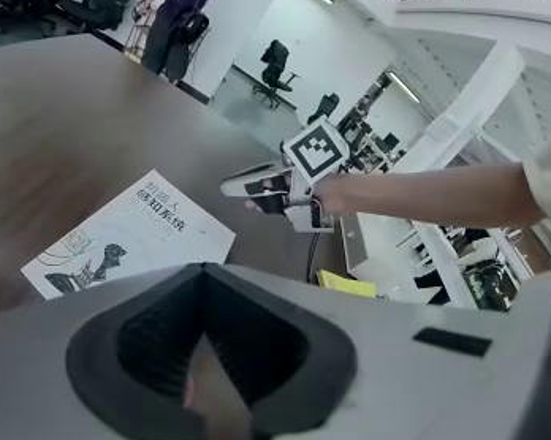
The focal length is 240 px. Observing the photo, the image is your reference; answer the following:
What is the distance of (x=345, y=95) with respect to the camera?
5122 millimetres

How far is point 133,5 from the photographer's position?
59.27 inches

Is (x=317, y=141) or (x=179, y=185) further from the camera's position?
(x=179, y=185)

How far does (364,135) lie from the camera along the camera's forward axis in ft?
18.344

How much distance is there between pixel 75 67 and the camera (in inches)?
14.00

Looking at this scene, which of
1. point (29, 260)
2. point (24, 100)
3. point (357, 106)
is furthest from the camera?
point (357, 106)

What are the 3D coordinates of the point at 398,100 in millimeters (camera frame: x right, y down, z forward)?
(3137, -2652, 5391)

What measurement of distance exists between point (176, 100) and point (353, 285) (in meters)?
0.672

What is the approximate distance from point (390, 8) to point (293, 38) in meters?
1.944

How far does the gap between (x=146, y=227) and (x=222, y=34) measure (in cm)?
256.8

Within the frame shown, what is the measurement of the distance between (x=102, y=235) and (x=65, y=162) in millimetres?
137

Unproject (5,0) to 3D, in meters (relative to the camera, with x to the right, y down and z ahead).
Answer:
(-2.509, -2.008, 0.666)

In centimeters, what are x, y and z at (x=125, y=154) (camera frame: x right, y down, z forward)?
(-26.0, -10.7, 35.5)

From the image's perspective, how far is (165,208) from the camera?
14.07 inches

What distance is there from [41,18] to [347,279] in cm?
331.8

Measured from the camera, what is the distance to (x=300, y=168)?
325 millimetres

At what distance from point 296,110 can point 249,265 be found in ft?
17.746

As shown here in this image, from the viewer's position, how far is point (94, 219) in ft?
0.849

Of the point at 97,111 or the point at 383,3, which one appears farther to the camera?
the point at 383,3

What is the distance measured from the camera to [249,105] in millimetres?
3682

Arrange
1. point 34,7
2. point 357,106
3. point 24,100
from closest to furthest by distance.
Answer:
point 24,100 → point 34,7 → point 357,106

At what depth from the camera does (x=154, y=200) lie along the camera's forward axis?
13.72 inches

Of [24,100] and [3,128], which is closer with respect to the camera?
[3,128]
